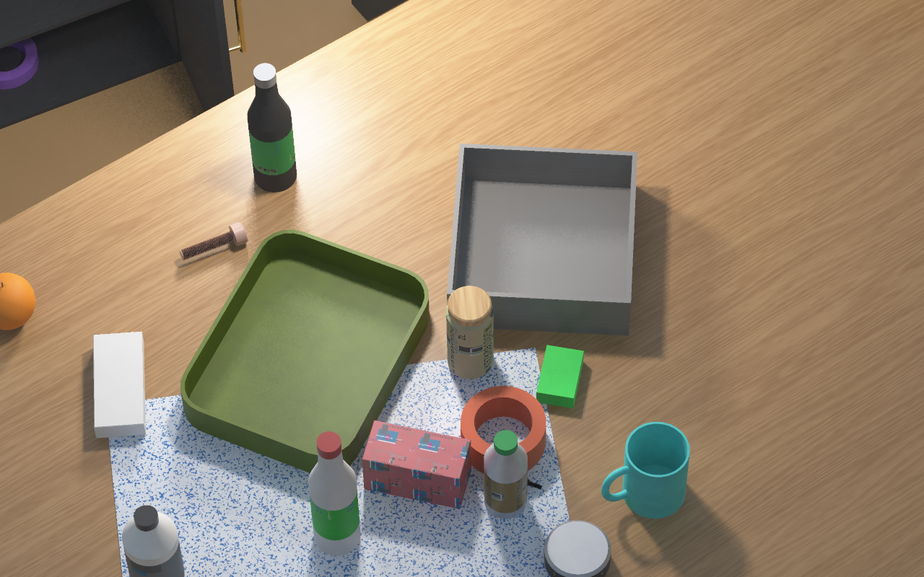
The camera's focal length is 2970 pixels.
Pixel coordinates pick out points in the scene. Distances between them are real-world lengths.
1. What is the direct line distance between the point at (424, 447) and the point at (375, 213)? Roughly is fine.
44 cm
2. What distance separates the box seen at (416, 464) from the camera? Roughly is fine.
379 cm
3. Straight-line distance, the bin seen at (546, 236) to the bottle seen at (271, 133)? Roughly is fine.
40 cm
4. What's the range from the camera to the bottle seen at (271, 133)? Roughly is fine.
402 cm
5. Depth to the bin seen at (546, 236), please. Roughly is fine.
408 cm
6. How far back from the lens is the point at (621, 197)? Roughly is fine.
411 cm
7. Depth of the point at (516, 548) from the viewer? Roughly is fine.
380 cm
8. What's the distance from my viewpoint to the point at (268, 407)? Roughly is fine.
392 cm
